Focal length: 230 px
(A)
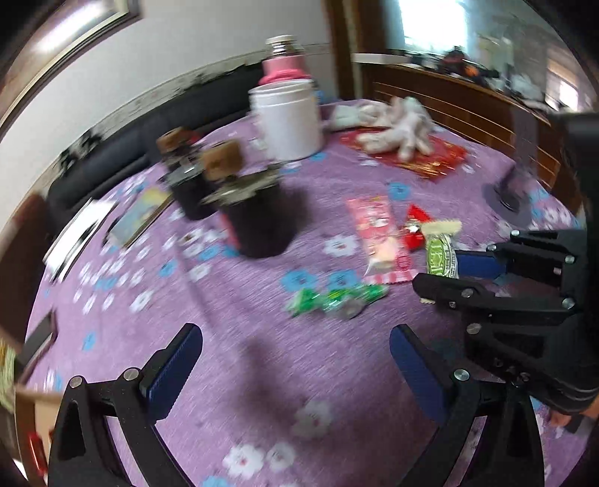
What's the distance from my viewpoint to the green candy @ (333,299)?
around 14.0 cm
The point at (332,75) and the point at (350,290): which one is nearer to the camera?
the point at (350,290)
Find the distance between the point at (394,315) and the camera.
around 14.3 cm
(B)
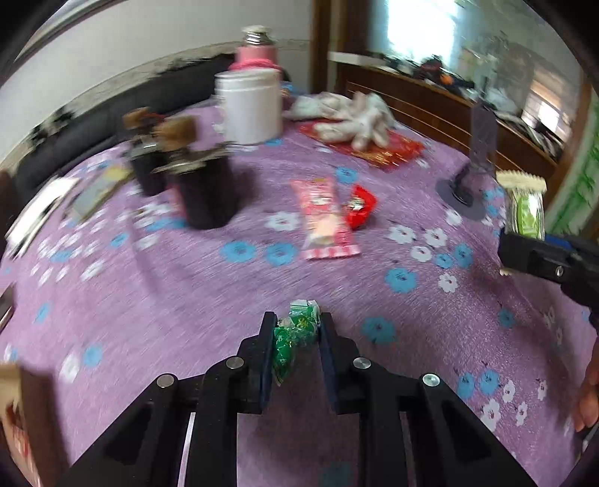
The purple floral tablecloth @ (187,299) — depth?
around 14.6 cm
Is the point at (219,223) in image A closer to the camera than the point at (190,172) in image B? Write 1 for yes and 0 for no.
0
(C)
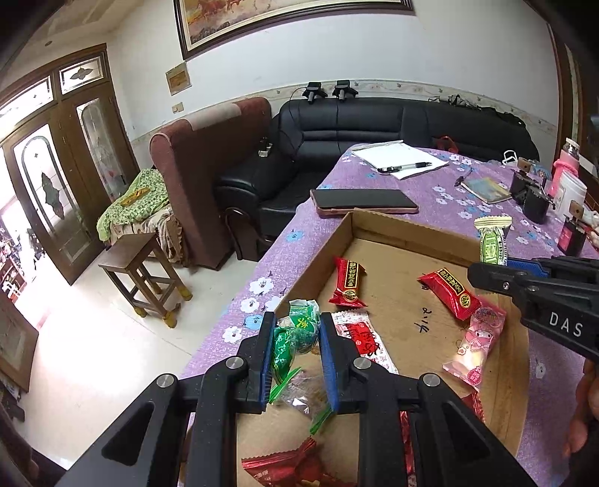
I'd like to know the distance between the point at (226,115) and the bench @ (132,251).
around 91.2 cm
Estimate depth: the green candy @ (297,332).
around 10.1 cm
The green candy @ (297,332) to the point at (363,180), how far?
around 37.1 cm
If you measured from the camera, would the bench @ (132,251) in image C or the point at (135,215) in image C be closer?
the bench @ (132,251) in image C
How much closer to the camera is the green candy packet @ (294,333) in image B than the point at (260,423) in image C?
3.3 cm
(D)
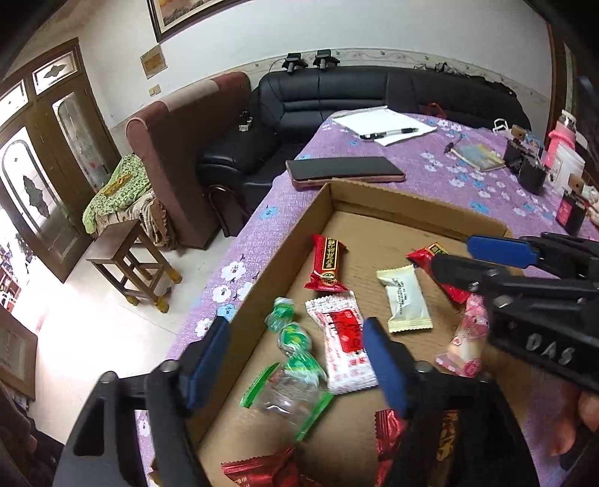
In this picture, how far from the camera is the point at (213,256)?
around 135.4 cm
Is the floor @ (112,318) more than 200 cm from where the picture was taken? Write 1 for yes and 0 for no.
0
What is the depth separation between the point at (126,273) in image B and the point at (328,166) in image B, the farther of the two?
around 6.2 cm
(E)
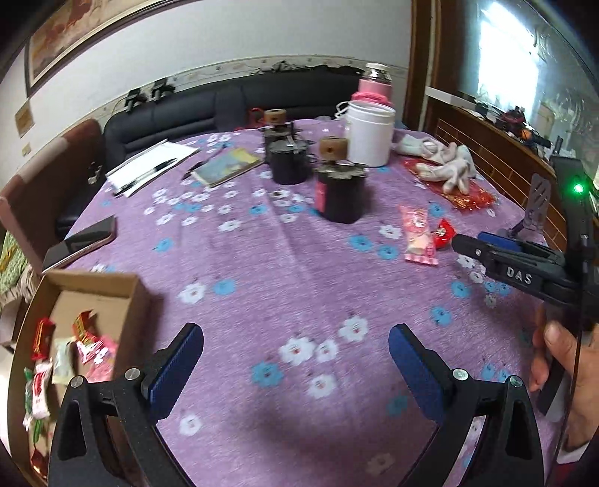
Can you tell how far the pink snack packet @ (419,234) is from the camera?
around 22.8 cm
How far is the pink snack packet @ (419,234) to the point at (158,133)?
around 142.1 cm
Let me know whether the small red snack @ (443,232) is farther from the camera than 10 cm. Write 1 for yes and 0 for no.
1
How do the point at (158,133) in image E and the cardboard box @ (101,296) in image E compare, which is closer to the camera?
the cardboard box @ (101,296) in image E
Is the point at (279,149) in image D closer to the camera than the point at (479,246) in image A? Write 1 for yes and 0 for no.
0
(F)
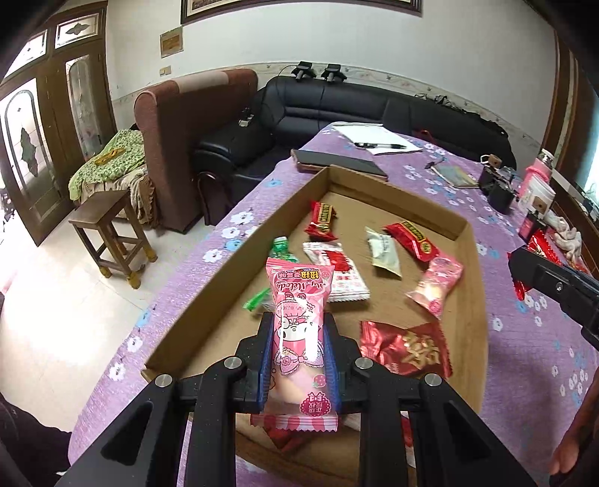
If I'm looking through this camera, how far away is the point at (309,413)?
around 8.6 cm
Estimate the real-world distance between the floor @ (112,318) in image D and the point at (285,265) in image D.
around 163.5 cm
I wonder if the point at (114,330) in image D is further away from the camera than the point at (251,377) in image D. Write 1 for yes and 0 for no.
1
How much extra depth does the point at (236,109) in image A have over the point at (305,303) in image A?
around 91.0 cm
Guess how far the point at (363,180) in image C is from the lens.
around 40.1 cm
